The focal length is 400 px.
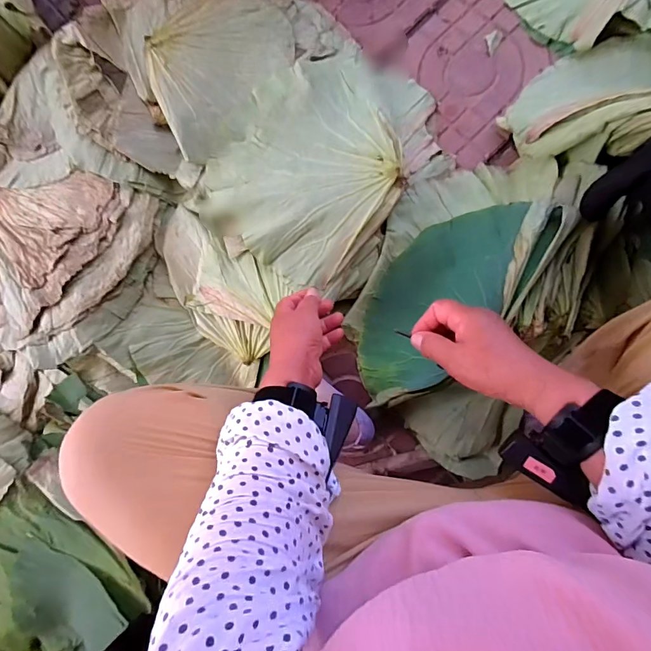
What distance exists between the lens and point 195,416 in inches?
17.05

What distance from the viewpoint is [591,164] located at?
656mm

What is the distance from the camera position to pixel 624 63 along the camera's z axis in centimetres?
74.4

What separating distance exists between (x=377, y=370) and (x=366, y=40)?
687 mm

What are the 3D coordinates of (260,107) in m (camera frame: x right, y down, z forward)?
(-0.130, -0.435, 0.793)

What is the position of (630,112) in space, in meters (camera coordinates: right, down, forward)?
(0.432, -0.302, 0.563)

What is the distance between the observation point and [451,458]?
69.3 centimetres

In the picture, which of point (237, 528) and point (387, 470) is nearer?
point (237, 528)

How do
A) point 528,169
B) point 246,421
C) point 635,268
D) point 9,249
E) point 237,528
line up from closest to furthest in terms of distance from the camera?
point 237,528, point 246,421, point 635,268, point 528,169, point 9,249

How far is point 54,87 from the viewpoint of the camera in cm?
78.4

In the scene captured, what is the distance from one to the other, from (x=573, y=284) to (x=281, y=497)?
52.7 centimetres

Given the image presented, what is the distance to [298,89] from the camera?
0.792 meters

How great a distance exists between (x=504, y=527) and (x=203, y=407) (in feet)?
1.038

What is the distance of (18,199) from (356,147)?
70.1cm

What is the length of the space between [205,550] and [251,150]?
702 millimetres

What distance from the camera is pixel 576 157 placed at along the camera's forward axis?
676mm

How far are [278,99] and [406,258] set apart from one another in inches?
16.36

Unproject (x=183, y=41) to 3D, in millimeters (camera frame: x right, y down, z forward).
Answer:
(-287, -573, 801)

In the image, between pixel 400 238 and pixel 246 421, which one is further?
pixel 400 238

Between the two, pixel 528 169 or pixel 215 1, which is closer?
pixel 528 169

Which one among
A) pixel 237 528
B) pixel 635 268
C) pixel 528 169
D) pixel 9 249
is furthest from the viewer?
pixel 9 249

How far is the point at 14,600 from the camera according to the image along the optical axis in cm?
74.8

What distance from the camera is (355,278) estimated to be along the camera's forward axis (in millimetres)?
696
